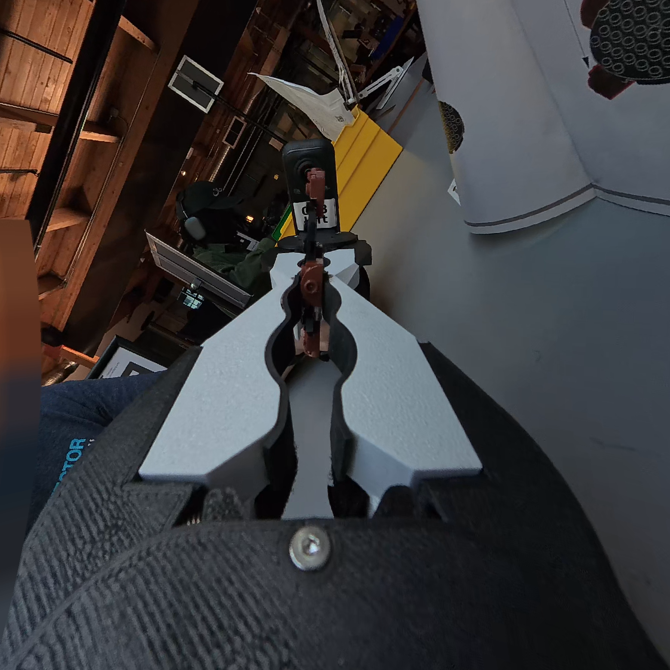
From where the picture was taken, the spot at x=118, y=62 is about 3.86 meters away.
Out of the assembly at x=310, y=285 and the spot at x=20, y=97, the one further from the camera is the spot at x=20, y=97.
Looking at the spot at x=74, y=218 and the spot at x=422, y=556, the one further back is the spot at x=74, y=218.
